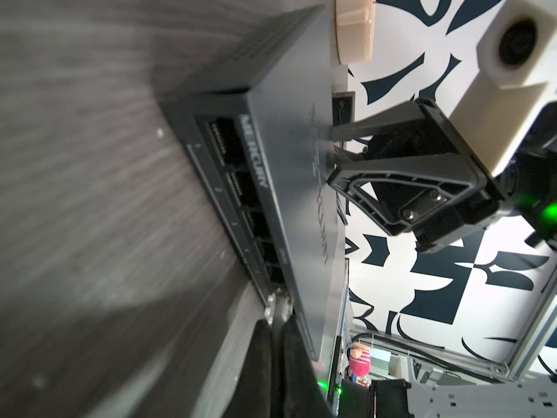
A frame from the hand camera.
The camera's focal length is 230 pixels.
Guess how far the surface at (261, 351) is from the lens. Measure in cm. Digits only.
7
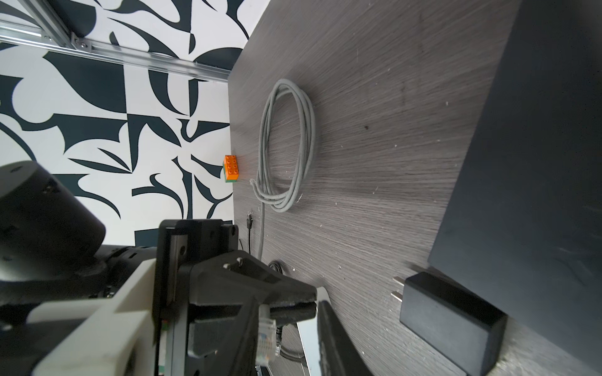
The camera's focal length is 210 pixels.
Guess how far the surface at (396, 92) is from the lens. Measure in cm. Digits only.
18
